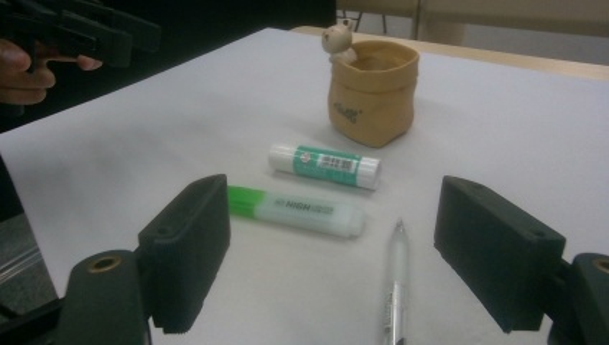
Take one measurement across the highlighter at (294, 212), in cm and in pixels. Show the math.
Actual size ≈ 2.2 cm
Endpoints: (292, 226), (297, 197)
Apparent size = √((297 − 292)² + (226 − 197)²) = 29 px
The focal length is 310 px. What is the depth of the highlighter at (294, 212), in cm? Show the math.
Distance = focal length × actual size / apparent size = 310 × 2.2 / 29 = 23.5 cm
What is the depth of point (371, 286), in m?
0.193
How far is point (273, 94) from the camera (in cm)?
41.8
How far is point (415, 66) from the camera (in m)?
0.262
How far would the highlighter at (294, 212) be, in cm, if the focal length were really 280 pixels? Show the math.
Distance = focal length × actual size / apparent size = 280 × 2.2 / 29 = 21.2 cm
